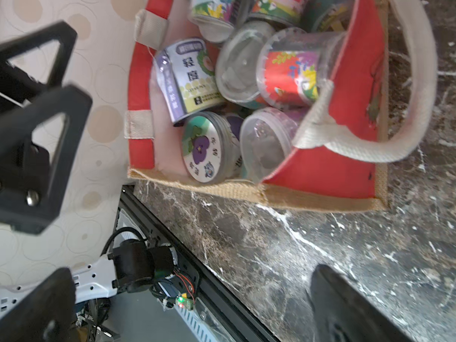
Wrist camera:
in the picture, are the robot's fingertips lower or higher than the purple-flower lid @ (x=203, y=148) lower
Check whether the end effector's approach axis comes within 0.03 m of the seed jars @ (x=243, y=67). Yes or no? no
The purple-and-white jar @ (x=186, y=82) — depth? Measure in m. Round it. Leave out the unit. 0.29
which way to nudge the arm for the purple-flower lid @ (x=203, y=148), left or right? right
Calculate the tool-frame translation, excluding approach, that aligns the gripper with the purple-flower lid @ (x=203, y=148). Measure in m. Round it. right: 0.01, down: 0.06
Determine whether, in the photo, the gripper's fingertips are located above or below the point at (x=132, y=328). above
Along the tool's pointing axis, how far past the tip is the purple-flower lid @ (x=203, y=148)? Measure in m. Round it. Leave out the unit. 0.20
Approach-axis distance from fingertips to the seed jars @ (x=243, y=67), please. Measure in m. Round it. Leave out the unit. 0.22
